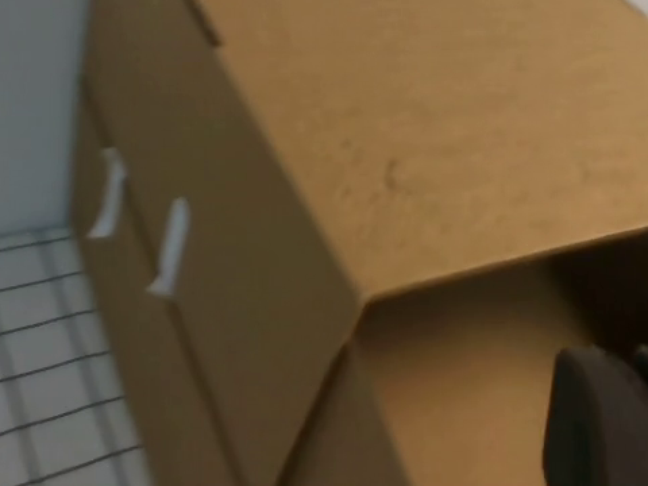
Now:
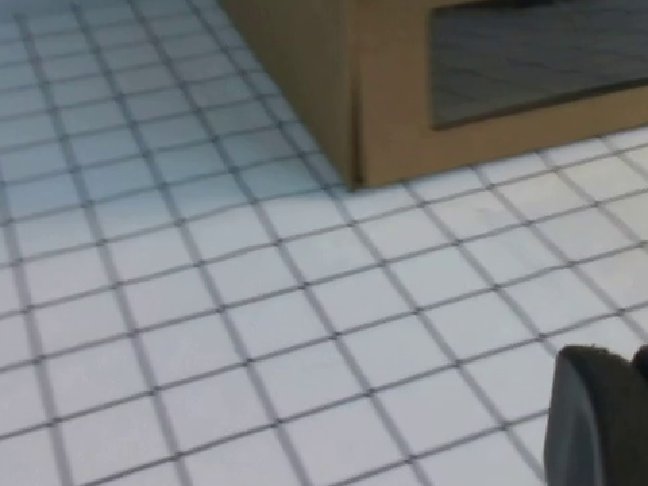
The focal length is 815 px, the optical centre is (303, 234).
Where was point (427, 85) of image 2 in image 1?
out of view
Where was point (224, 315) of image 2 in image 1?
out of view
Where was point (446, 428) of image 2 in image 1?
out of view
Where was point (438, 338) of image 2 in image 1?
out of view
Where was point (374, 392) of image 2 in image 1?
out of view
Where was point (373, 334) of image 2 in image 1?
out of view
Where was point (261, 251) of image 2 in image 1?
out of view
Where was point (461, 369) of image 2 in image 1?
out of view
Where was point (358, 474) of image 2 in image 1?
out of view
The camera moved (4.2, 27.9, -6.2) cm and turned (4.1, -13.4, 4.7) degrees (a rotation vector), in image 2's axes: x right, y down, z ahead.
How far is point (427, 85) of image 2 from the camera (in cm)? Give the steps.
Match in image 1: out of view, so can't triangulate
Depth by eye ~ 46.0 cm
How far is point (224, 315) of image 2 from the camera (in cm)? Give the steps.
Match in image 1: out of view, so can't triangulate
Depth by eye ~ 41.6 cm
